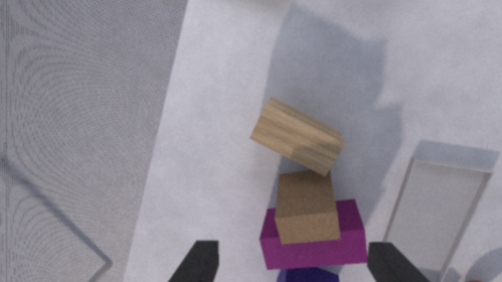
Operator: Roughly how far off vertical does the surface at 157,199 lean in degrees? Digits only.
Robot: 90
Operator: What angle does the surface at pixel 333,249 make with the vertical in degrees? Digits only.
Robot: 90
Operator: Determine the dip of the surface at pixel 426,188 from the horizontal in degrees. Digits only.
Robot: 0
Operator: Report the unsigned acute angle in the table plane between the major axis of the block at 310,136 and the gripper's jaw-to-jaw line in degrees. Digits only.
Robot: 26
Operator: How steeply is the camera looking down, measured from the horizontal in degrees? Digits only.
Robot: 70
